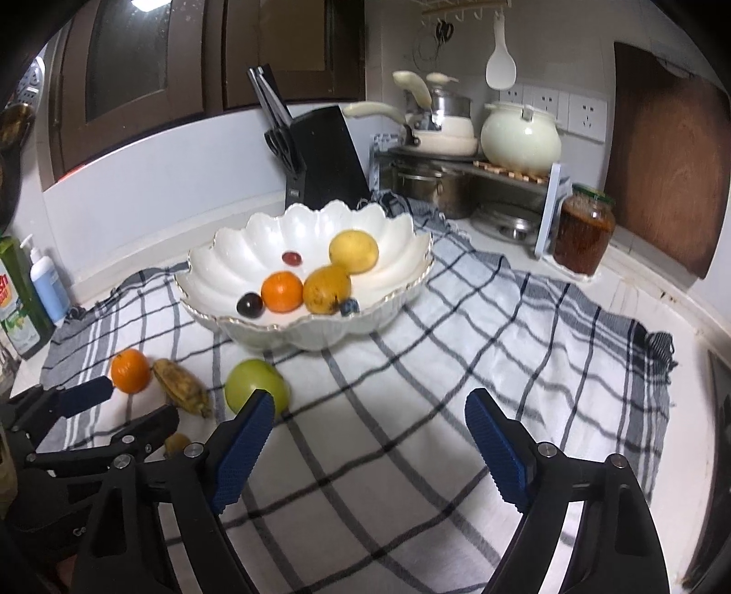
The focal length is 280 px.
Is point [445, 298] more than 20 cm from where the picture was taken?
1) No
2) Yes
2) Yes
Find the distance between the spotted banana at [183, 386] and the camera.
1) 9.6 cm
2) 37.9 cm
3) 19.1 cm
3) 19.1 cm
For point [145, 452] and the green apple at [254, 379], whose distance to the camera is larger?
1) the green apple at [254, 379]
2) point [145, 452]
1) the green apple at [254, 379]
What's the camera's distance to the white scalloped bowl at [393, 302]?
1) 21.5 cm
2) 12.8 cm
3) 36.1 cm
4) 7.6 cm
1) 21.5 cm
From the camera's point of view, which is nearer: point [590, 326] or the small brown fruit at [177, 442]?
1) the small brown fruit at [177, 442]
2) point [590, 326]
1) the small brown fruit at [177, 442]
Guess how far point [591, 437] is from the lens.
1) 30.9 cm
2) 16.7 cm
2) 16.7 cm
